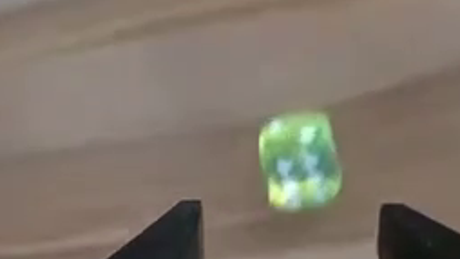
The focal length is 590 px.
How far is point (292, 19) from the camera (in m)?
0.110
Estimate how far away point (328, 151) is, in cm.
11.7
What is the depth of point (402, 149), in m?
0.123
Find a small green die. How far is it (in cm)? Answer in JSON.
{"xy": [296, 138], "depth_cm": 11.7}
